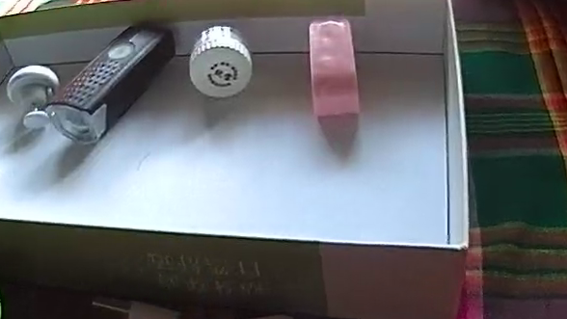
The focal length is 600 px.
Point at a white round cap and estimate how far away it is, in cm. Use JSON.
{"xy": [220, 58], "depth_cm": 24.1}
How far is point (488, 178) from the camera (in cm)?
20.7
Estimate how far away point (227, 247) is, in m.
0.154
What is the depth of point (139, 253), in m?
0.163
